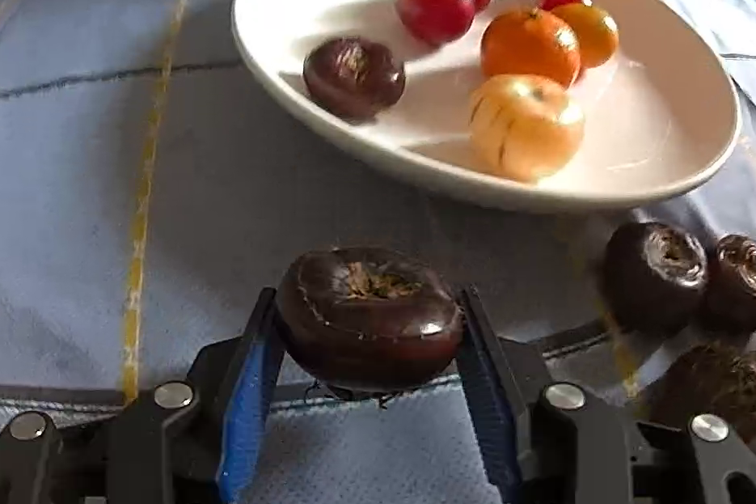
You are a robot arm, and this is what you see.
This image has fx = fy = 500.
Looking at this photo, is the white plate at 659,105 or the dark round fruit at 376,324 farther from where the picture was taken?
the white plate
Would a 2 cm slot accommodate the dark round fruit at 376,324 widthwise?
nope
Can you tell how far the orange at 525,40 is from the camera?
19.5 cm
